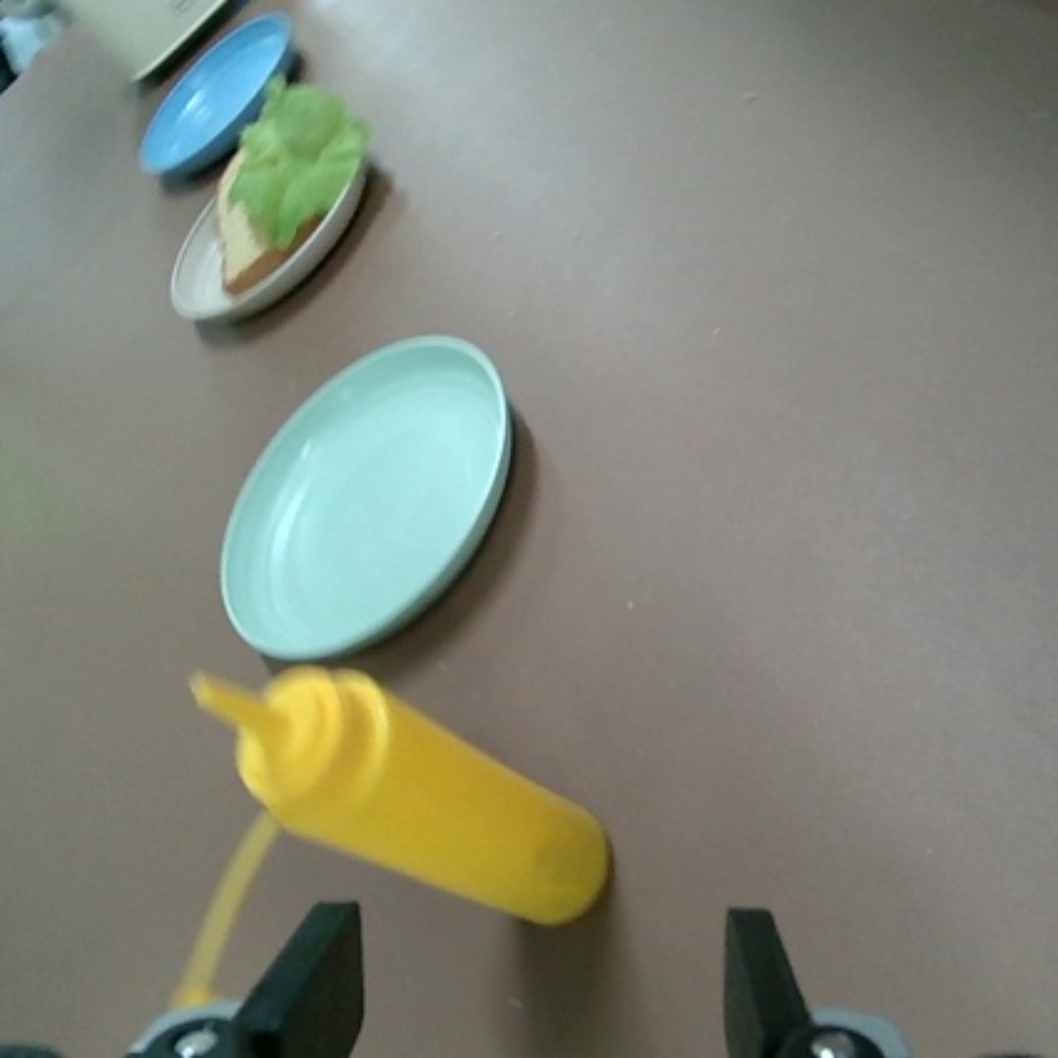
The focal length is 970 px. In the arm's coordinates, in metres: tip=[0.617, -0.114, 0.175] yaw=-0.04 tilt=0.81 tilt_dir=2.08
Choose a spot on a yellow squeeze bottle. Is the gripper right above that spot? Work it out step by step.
Yellow squeeze bottle: pixel (364, 777)
Where the gripper would land: (852, 1051)
Error right in the image ≈ -0.090 m
Error up in the image ≈ 0.064 m
Image right, in the arm's axes = (cos(yaw), sin(yaw)) = (cos(-0.04), sin(-0.04)) = (0.999, -0.040)
Image up, in the arm's axes = (-sin(yaw), cos(yaw)) = (0.040, 0.999)
Move = error right × image right + error up × image up = -0.090 × (0.999, -0.040) + 0.064 × (0.040, 0.999) = (-0.087, 0.068) m
Goal = tip + move = (0.617, -0.114) + (-0.087, 0.068) = (0.530, -0.046) m
Length of the move = √((-0.087)² + 0.068²) = 0.110 m
Lined up (within 0.02 m)? 0.110 ≥ 0.02, so no
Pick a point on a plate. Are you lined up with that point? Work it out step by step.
Plate: pixel (369, 499)
Where the gripper would land: (852, 1051)
Error right in the image ≈ -0.231 m
Error up in the image ≈ 0.301 m
Image right, in the arm's axes = (cos(yaw), sin(yaw)) = (cos(-0.04), sin(-0.04)) = (0.999, -0.040)
Image up, in the arm's axes = (-sin(yaw), cos(yaw)) = (0.040, 0.999)
Move = error right × image right + error up × image up = -0.231 × (0.999, -0.040) + 0.301 × (0.040, 0.999) = (-0.219, 0.310) m
Goal = tip + move = (0.617, -0.114) + (-0.219, 0.310) = (0.398, 0.196) m
Length of the move = √((-0.219)² + 0.310²) = 0.380 m
Lined up (within 0.02 m)? 0.380 ≥ 0.02, so no
